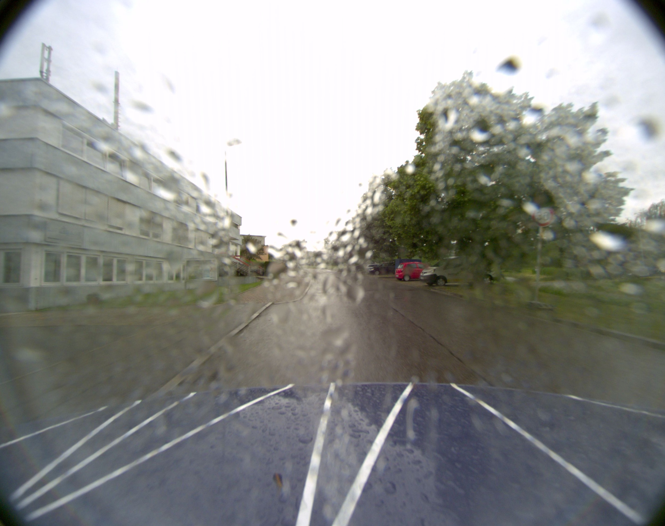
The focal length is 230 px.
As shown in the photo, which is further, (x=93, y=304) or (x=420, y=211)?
(x=93, y=304)

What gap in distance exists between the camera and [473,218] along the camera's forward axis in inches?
358

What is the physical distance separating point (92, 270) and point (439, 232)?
57.9ft

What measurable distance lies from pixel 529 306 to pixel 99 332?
41.2ft

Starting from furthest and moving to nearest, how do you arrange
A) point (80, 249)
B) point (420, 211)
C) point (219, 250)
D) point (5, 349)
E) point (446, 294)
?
point (219, 250)
point (80, 249)
point (446, 294)
point (420, 211)
point (5, 349)

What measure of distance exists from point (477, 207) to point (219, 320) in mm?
9844

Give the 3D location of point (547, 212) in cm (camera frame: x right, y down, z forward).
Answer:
(705, -176, 770)

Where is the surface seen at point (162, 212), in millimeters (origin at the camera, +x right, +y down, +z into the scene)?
(-12821, -3951, 17493)

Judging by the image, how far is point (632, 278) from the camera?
33.0m

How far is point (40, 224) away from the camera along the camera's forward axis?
10.1 m

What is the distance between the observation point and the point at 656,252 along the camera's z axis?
35.4 meters

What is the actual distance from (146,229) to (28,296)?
7303 mm

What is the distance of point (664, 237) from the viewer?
115ft

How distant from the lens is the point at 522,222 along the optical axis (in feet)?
26.8

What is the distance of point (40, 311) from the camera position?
33.1 feet

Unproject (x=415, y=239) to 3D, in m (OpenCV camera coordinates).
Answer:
(4.62, -1.48, 13.18)

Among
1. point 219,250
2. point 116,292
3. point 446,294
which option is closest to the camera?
point 446,294

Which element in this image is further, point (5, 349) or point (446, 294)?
point (446, 294)

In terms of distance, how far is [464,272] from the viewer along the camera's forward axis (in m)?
12.0

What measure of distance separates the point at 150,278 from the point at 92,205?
600cm

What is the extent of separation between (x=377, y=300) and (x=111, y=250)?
596 inches

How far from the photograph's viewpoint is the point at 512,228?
304 inches

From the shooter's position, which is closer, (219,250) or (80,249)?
(80,249)
